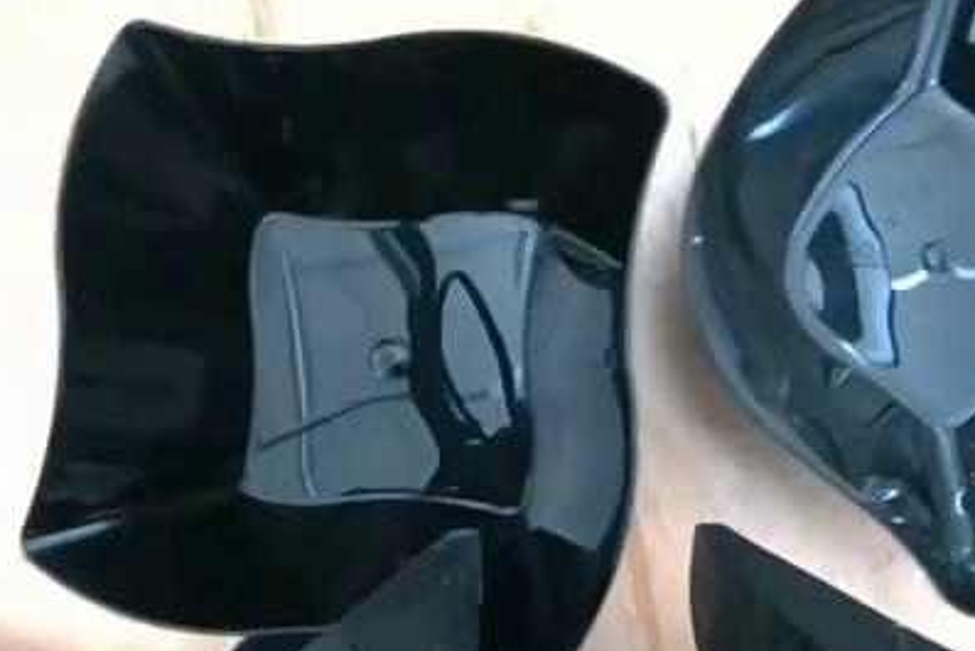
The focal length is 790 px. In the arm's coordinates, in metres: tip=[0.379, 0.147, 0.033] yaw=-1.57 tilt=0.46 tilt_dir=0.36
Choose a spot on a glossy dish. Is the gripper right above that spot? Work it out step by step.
Glossy dish: at (949, 335)
Where the gripper would land: (592, 539)
Offset right in the picture: about 0.052 m
Offset up in the picture: about 0.031 m
Picture right, in the arm's axes = (cos(yaw), sin(yaw)) = (cos(-1.57), sin(-1.57)) = (0.001, -1.000)
Picture up, in the arm's axes = (-sin(yaw), cos(yaw)) = (1.000, 0.001)
Move = offset right * picture right + offset up * picture up = 0.052 * (0.001, -1.000) + 0.031 * (1.000, 0.001) = (0.031, -0.052) m
Target = tip + move = (0.379, 0.147) + (0.031, -0.052) = (0.410, 0.095) m
Distance to move = sqrt(0.031^2 + (-0.052)^2) = 0.061 m
Lined up (within 0.02 m)? 0.061 >= 0.02, so no
